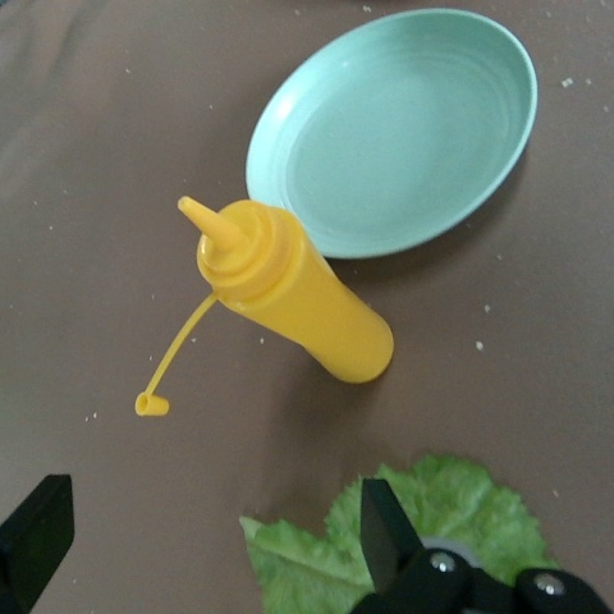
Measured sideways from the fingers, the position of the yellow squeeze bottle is 0.013 m to the right.
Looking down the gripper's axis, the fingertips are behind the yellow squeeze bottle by 0.030 m.
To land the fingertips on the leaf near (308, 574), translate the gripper 0.042 m to the right, 0.097 m down and 0.094 m forward.
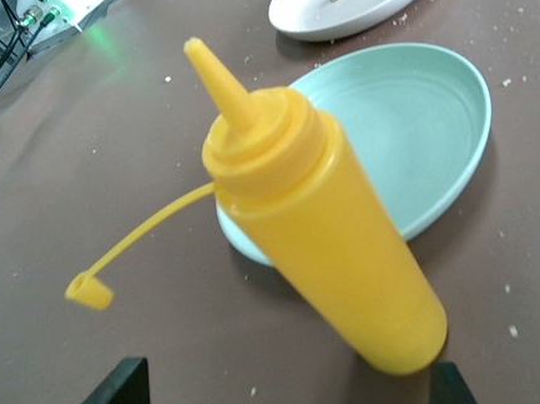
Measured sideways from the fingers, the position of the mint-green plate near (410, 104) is 0.074 m to the right.
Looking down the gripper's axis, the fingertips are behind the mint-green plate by 0.197 m.
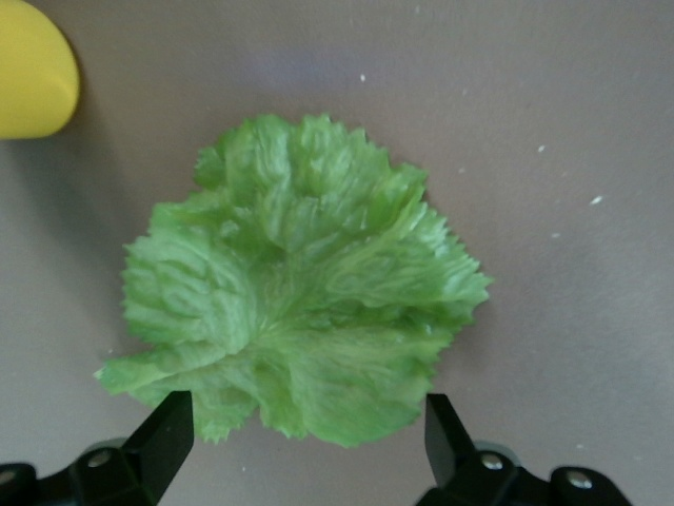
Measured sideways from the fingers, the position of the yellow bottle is 0.089 m to the left.
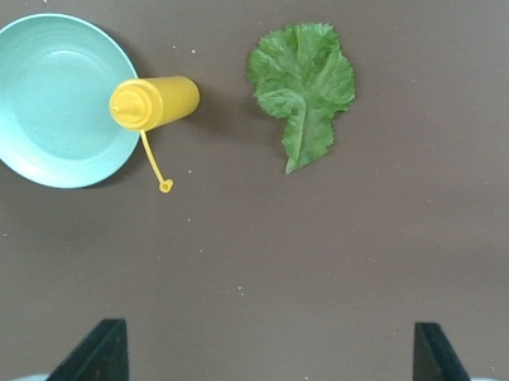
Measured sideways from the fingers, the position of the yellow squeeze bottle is 0.125 m to the left.
